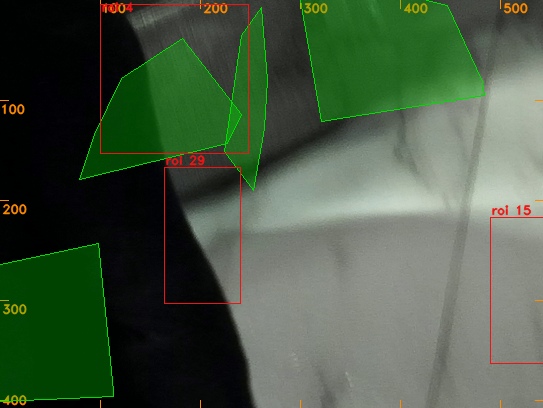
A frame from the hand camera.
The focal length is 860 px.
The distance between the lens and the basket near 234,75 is 0.461m.
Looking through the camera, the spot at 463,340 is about 0.355m away.
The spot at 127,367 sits 0.171m from the camera.
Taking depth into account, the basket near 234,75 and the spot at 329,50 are 0.082m apart.
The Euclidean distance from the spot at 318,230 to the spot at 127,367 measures 0.277m.
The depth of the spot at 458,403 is 0.331m.
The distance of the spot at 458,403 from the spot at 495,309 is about 0.048m.
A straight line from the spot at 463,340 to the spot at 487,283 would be 0.032m long.
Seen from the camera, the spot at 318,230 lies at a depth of 0.442m.
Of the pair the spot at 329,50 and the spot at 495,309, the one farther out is the spot at 329,50.
